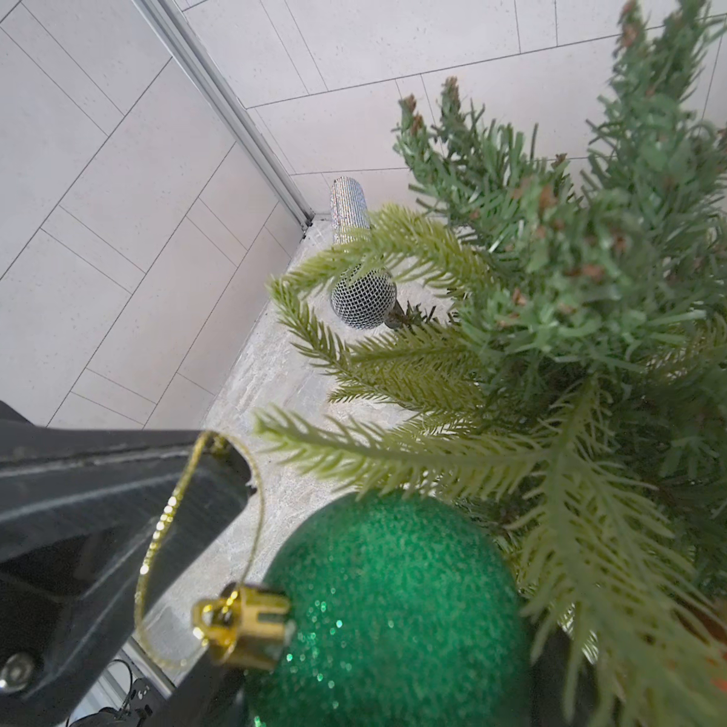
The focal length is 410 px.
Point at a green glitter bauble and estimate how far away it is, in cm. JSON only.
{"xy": [409, 647], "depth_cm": 6.5}
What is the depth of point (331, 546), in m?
0.075
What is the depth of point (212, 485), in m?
0.086
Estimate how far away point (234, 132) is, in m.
0.664
